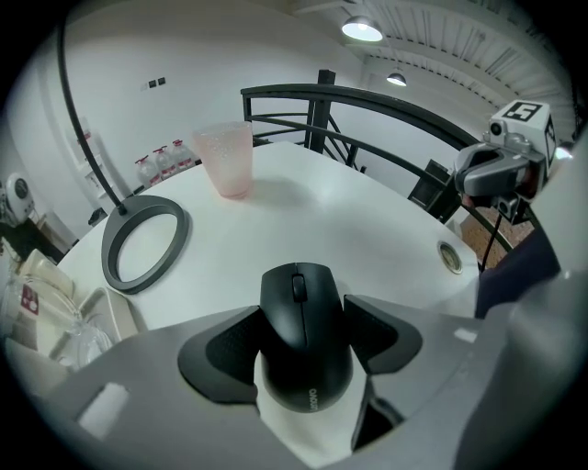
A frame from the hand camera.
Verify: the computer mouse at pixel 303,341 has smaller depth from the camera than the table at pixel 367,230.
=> Yep.
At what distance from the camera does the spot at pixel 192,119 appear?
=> About 1.341 m.
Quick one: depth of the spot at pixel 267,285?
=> About 0.106 m.
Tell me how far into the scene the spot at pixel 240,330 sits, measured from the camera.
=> About 0.073 m.
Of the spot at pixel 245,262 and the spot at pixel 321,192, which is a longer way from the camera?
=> The spot at pixel 321,192.
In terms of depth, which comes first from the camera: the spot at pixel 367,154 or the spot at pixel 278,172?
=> The spot at pixel 278,172.
